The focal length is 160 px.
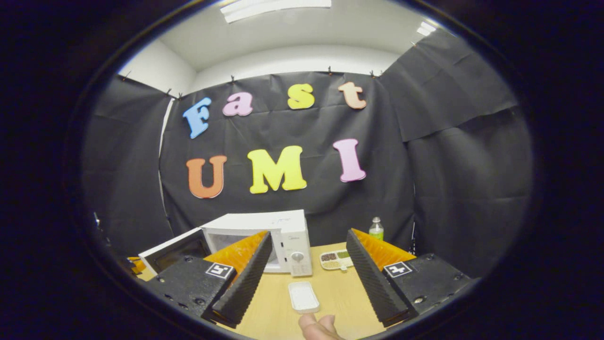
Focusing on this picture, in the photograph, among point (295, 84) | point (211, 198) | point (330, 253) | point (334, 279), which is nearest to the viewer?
point (334, 279)

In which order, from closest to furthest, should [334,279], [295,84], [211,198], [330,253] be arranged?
[334,279]
[330,253]
[211,198]
[295,84]

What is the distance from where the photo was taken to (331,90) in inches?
38.28

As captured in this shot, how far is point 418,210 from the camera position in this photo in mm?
799

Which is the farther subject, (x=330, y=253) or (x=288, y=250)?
(x=330, y=253)

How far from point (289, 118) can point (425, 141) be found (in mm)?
912

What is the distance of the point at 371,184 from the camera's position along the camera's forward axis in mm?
903

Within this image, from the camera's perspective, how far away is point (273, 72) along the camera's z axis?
1.029 metres

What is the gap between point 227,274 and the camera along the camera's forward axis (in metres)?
0.059

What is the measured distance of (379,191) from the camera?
0.903 m

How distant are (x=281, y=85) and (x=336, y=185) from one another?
91.8 centimetres

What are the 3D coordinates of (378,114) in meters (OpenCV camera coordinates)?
(0.574, -0.500, 0.948)

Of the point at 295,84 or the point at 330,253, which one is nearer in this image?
the point at 330,253

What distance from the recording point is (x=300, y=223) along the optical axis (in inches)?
20.27

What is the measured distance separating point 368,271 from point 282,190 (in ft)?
2.765

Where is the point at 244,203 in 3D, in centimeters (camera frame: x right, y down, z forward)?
(-35.4, 21.3, 86.7)

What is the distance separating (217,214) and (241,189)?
0.860 feet

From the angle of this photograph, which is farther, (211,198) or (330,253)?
(211,198)

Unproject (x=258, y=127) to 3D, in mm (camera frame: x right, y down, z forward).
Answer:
(-284, -337, 926)

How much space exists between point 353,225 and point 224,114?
1240mm

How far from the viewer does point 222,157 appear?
88.4 cm

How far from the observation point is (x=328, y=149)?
93.2cm

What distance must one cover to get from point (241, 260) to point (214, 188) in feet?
3.029
